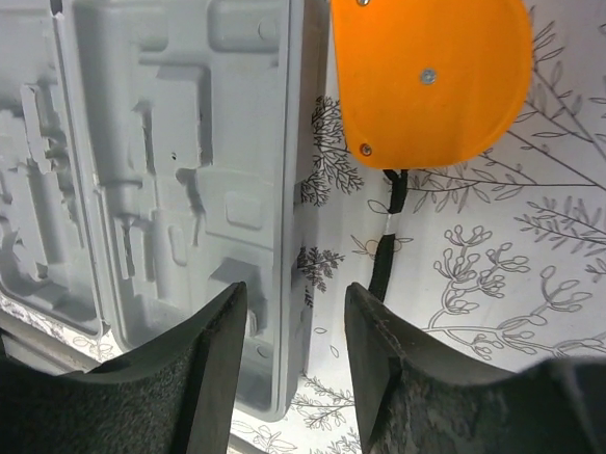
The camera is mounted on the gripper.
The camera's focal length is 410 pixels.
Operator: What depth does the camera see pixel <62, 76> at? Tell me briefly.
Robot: From the viewpoint of this photo, pixel <62, 76> is 19.7 cm away.
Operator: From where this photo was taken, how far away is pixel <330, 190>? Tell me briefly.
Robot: The camera sees pixel <330, 190> at a depth of 17.2 cm.
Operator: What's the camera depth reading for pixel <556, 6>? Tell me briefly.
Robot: Seen from the camera, pixel <556, 6> lies at a depth of 12.1 cm.
